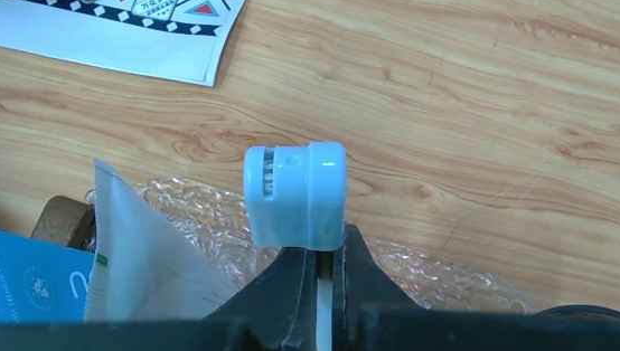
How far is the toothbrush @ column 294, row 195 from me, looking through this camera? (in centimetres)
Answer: Estimated at 10.0 cm.
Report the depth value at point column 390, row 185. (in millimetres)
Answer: 297 mm, roughly.
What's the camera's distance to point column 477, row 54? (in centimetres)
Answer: Its depth is about 32.0 cm.
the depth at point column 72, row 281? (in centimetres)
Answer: Approximately 15.8 cm.
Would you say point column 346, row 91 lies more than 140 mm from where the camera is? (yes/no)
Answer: Yes.
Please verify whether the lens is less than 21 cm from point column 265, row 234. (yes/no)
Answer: Yes.
